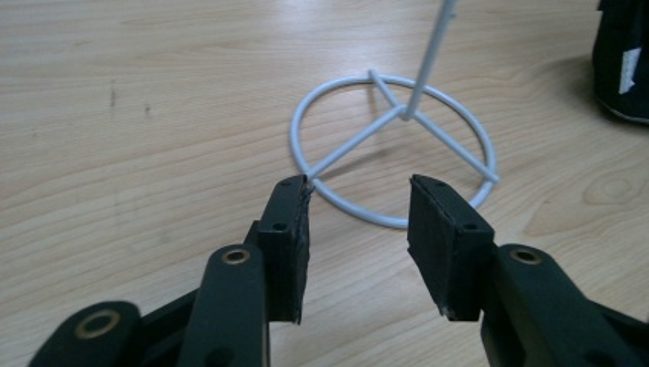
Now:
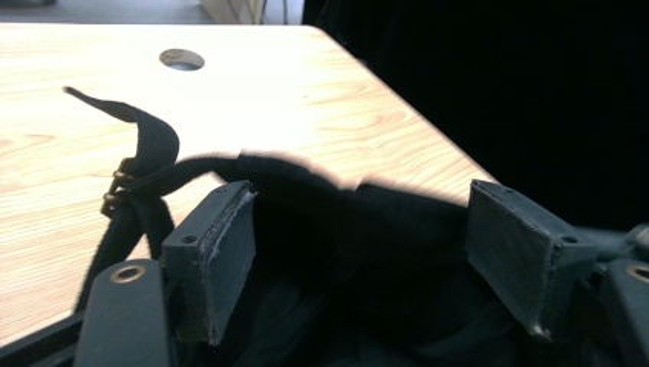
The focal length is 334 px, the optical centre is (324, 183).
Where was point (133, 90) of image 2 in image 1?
out of view
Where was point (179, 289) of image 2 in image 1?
on the gripper
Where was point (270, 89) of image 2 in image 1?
out of view
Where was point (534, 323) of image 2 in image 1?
on the gripper
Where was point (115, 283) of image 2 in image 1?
on the gripper
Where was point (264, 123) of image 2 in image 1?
out of view
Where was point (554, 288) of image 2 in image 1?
on the gripper
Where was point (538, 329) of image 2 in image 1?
on the gripper
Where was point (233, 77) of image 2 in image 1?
out of view
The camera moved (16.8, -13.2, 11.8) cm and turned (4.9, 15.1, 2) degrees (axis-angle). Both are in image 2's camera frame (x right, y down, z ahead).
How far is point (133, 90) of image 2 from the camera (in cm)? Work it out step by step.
In image 1: out of view, so can't triangulate
Depth ≈ 32.0 cm
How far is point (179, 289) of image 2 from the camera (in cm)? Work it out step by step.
In image 1: it moves with the camera, so can't triangulate
Depth ≈ 6.7 cm
